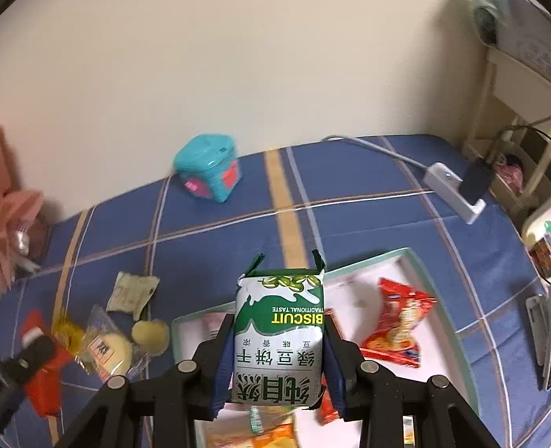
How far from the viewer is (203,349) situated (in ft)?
0.264

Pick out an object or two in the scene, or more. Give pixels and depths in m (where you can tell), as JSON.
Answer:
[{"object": "green-and-white biscuit packet", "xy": [279, 326], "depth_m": 0.095}, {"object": "teal box", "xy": [207, 167], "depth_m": 0.321}, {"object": "white power strip", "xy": [453, 191], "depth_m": 0.315}, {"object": "red-orange bag", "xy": [394, 326], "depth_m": 0.200}, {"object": "small red packet", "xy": [326, 405]}, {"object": "white tray", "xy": [421, 262]}]

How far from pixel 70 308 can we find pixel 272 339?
411 mm

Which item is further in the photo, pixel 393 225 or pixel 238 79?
pixel 238 79

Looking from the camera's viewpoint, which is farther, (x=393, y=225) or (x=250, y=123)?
(x=250, y=123)

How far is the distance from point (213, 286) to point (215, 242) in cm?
6.7

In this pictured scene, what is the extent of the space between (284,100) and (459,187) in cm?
32.3

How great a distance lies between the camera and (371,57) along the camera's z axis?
1.096ft

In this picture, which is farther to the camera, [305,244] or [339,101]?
[339,101]

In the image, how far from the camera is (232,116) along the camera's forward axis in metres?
0.392

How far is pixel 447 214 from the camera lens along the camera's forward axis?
1.051ft

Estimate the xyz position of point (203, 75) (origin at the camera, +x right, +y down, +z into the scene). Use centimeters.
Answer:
(-11.2, -24.2, 32.8)

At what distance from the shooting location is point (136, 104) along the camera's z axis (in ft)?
1.080

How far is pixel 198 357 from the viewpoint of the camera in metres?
0.076

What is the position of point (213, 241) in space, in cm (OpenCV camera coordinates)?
(-8.7, 2.3, 33.2)

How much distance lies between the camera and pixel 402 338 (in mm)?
191

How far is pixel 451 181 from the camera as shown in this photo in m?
0.326

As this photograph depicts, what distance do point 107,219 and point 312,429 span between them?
0.487 meters
